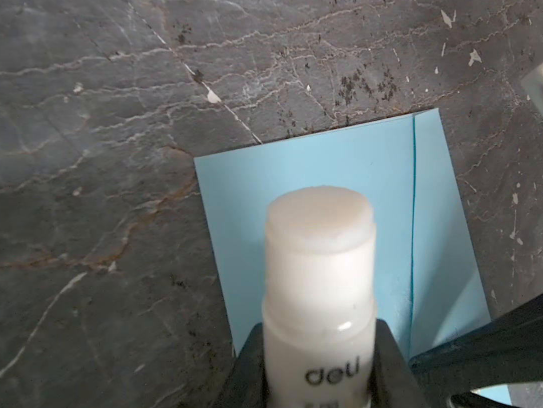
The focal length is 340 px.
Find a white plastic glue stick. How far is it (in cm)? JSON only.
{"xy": [319, 311], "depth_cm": 6.2}
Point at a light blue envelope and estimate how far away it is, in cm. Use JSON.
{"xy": [386, 158], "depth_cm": 14.1}
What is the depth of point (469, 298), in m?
0.148
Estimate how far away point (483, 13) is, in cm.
18.9
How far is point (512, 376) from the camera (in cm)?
10.3
